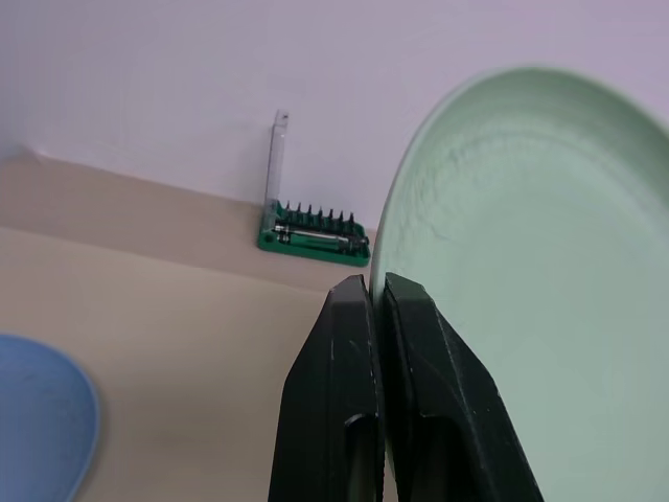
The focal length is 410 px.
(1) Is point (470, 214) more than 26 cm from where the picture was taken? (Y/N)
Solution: N
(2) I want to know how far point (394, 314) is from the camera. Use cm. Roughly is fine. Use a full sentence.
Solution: Looking through the camera, point (394, 314) is about 8 cm away.
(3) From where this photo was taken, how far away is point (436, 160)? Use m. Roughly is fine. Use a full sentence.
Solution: The estimated depth of point (436, 160) from the camera is 0.13 m.
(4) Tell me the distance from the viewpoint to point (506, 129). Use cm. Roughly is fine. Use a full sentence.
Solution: Point (506, 129) appears at a camera distance of 15 cm.
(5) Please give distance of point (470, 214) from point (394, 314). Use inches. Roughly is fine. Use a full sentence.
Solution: The distance from point (470, 214) to point (394, 314) is 3 in.
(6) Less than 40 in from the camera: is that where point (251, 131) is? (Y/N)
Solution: Y
